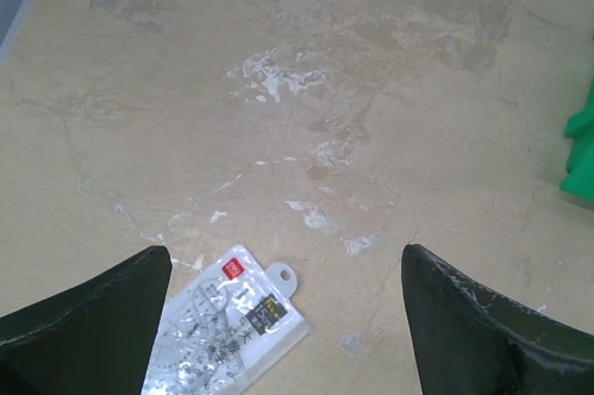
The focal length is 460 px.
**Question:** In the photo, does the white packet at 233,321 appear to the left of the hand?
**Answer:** yes

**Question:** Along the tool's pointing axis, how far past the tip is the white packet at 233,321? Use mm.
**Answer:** 63 mm ahead.

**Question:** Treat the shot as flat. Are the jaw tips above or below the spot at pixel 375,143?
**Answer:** The jaw tips appear below the spot at pixel 375,143 in the shot.

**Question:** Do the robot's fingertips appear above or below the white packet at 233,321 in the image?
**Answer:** The robot's fingertips appear above the white packet at 233,321 in the image.

